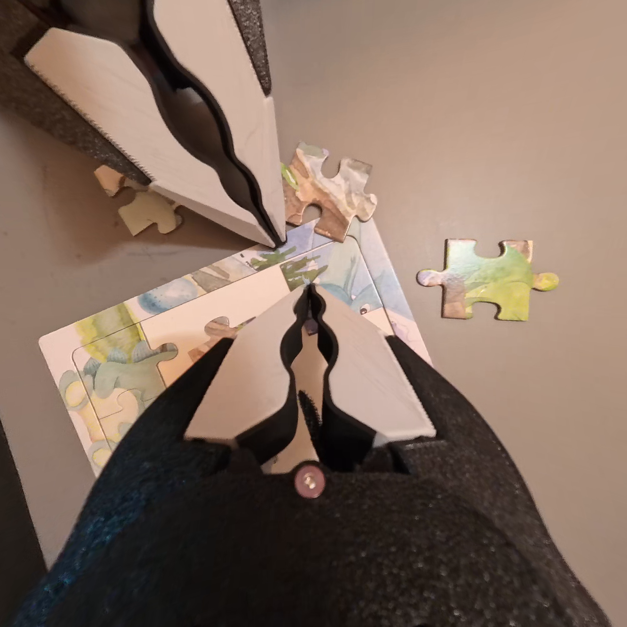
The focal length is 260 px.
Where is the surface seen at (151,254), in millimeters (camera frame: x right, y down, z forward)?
(-98, -36, 159)

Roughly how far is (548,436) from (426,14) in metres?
0.248

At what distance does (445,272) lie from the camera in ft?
0.495

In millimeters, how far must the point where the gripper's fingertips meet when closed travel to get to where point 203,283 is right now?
65

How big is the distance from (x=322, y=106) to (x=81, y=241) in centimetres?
16.5

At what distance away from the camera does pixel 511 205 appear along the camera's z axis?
148 mm

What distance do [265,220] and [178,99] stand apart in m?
0.099

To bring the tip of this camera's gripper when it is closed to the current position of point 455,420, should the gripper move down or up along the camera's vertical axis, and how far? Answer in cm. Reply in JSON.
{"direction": "down", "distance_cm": 4.2}

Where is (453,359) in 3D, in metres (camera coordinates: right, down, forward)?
(0.081, 0.027, 0.152)

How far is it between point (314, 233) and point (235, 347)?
91 mm

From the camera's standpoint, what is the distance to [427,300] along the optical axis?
15.2cm

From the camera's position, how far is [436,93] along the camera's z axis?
149 millimetres

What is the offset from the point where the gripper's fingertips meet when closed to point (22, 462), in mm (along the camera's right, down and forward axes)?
(-182, 109, 13)

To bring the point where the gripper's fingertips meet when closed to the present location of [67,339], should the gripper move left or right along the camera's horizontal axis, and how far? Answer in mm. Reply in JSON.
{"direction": "left", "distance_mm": 150}

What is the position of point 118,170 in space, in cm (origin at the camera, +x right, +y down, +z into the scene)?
(-7.1, -5.2, 9.6)

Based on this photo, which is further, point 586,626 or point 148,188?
point 148,188

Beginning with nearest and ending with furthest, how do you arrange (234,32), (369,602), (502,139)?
(369,602) → (234,32) → (502,139)

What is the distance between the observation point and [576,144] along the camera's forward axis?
146mm

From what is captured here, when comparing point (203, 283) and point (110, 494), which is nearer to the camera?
point (110, 494)

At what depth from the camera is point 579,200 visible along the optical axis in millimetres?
147

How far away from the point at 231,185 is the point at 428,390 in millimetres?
149

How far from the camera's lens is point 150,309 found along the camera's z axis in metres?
0.159

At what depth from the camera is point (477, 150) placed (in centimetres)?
14.8

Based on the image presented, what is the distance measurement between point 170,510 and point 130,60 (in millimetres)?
123

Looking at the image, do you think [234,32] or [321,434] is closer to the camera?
[234,32]

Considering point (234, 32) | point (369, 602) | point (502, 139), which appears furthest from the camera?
point (502, 139)

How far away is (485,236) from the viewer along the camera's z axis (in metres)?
0.150
